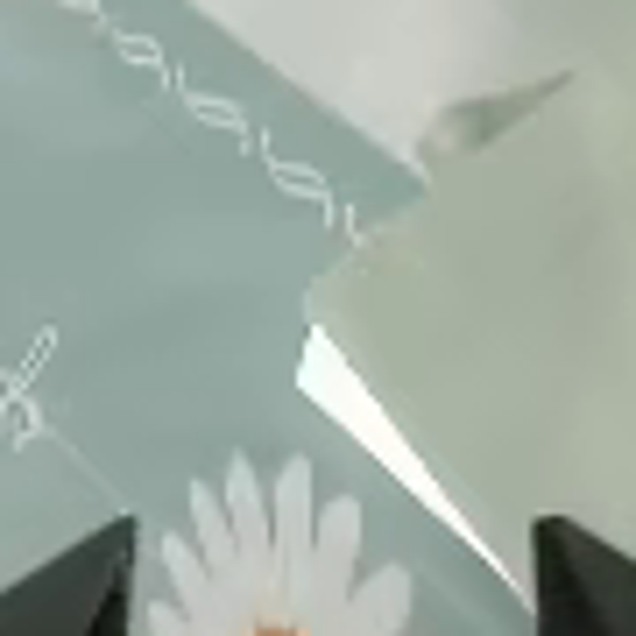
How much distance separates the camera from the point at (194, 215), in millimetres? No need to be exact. 403
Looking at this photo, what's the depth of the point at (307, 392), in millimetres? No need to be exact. 372
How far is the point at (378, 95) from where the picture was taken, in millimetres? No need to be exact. 341
